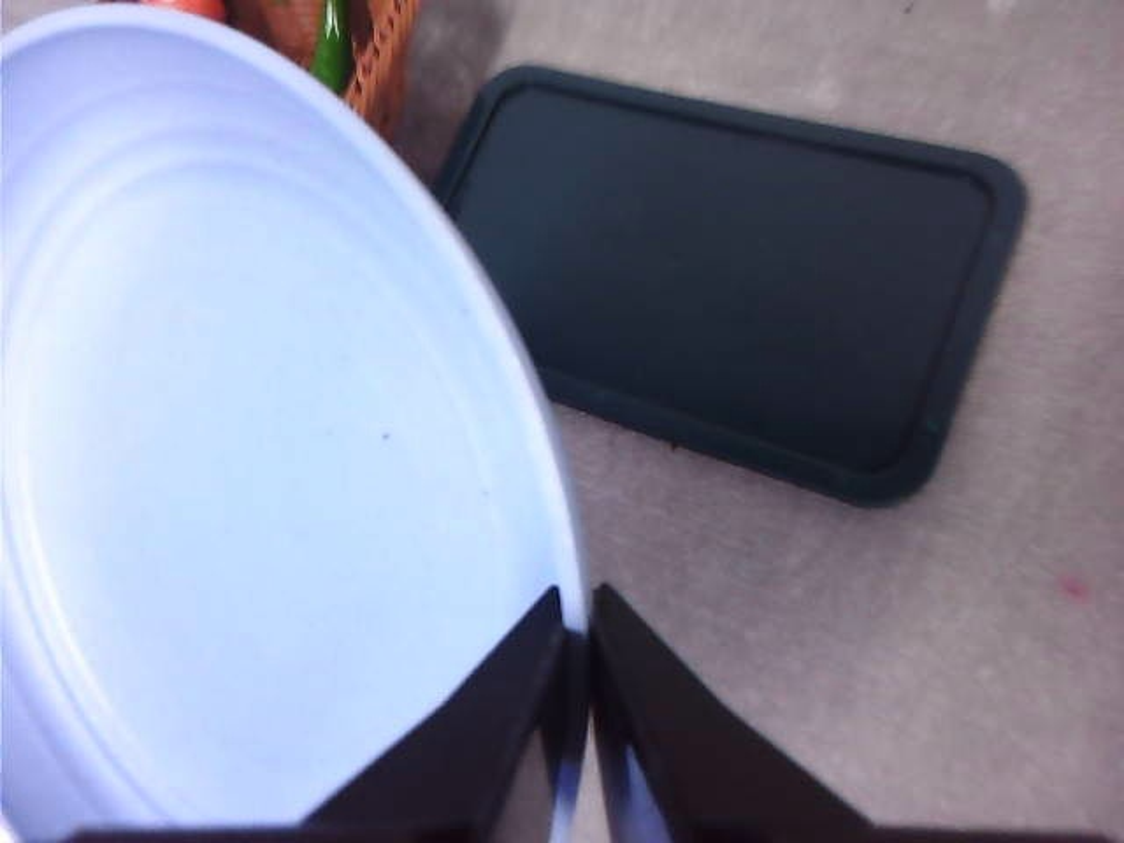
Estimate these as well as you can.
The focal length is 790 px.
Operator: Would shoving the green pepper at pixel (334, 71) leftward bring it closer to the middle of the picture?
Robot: No.
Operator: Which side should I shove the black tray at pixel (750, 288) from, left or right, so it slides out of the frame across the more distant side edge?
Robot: Right.
